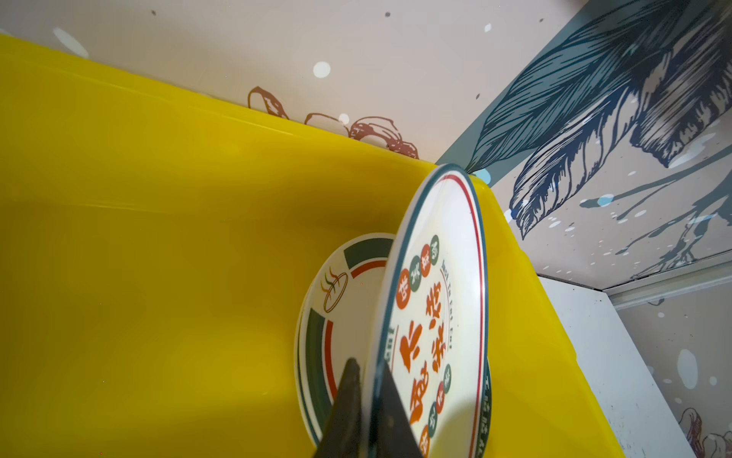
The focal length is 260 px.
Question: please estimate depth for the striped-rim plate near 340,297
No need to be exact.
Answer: 0.20 metres

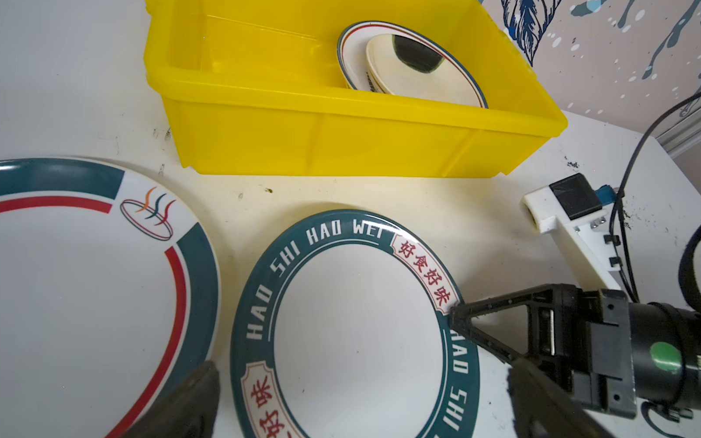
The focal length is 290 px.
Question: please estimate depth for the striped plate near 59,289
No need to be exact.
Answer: 0.18 metres

